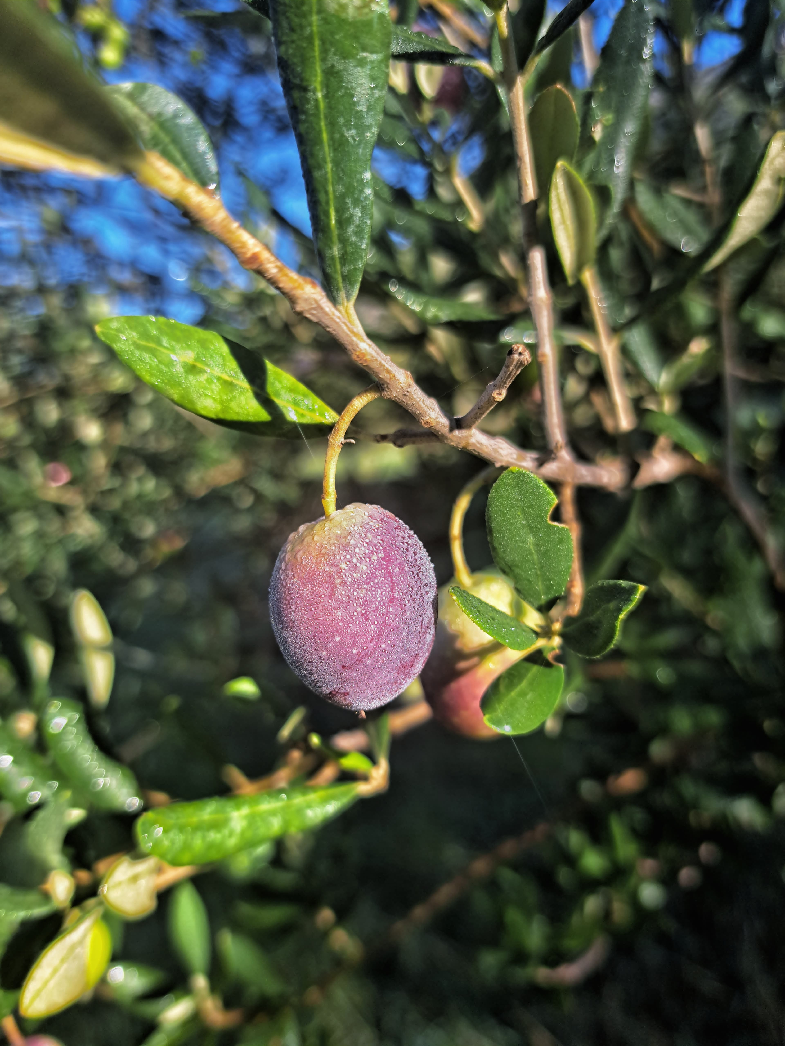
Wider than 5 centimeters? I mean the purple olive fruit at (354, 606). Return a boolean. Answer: false
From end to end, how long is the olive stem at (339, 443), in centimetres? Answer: around 1.4 centimeters
